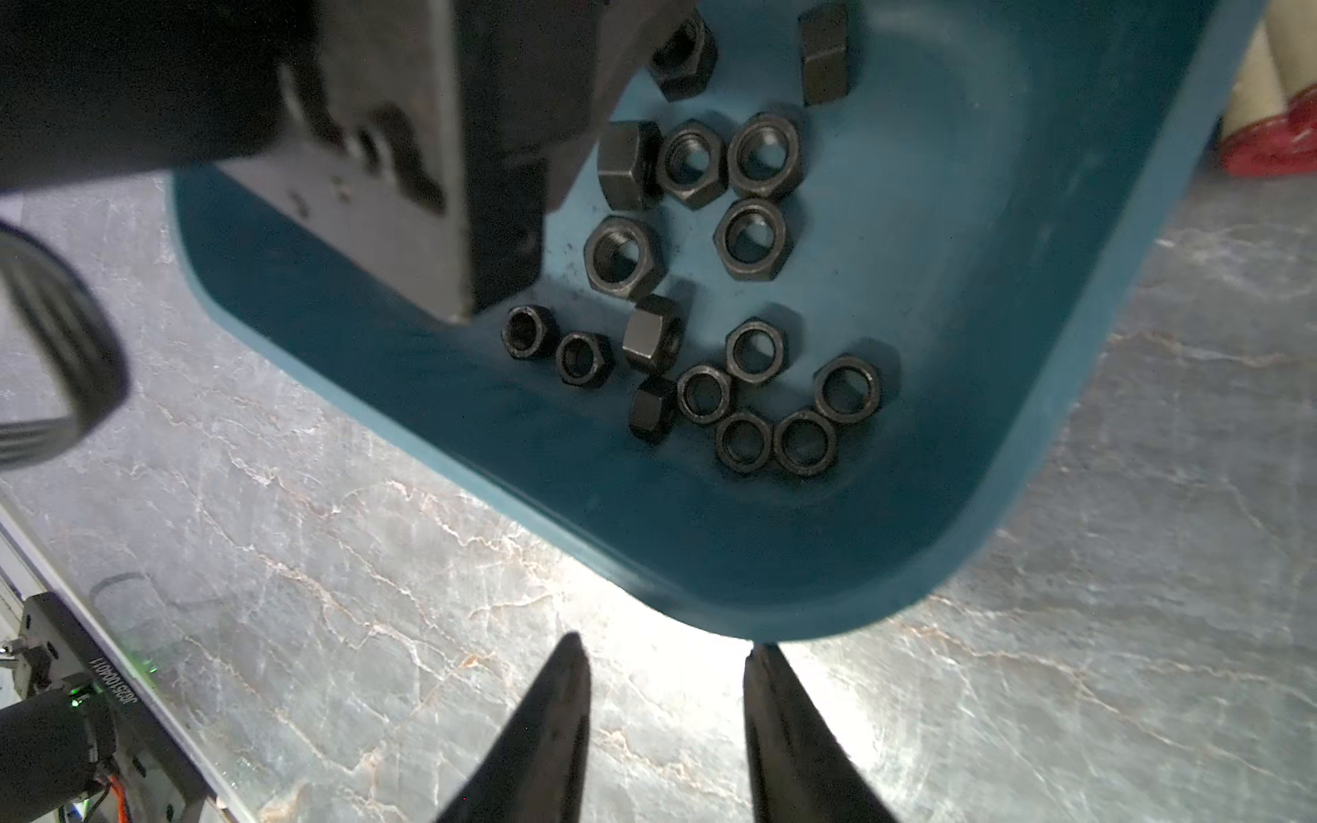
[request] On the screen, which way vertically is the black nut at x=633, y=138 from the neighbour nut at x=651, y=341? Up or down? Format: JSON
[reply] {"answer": "up"}
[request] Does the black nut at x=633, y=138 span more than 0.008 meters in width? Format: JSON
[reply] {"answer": true}
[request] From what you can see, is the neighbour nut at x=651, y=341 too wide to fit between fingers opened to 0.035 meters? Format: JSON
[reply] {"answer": false}
